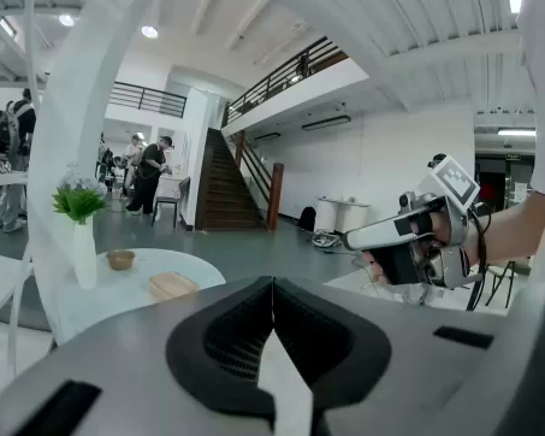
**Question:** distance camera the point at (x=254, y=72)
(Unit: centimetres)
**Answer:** 513.3 cm

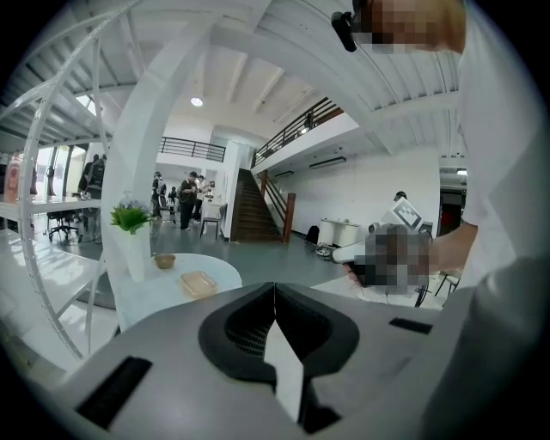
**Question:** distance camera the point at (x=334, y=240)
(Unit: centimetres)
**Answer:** 315.8 cm

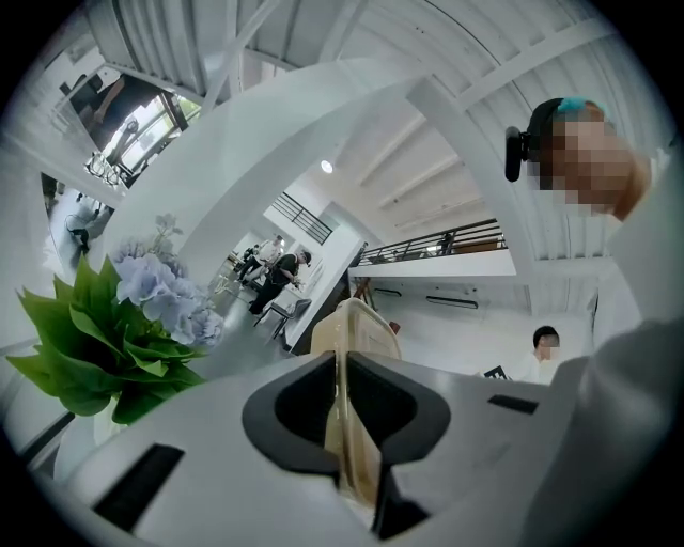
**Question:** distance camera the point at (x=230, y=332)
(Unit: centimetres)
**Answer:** 163.6 cm

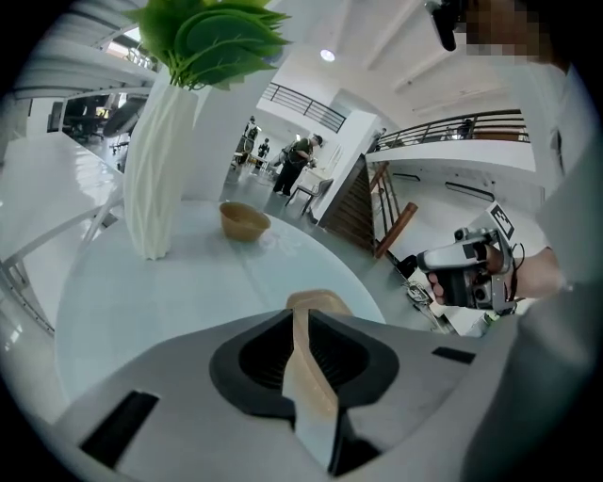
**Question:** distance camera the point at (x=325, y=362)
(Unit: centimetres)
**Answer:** 7.6 cm

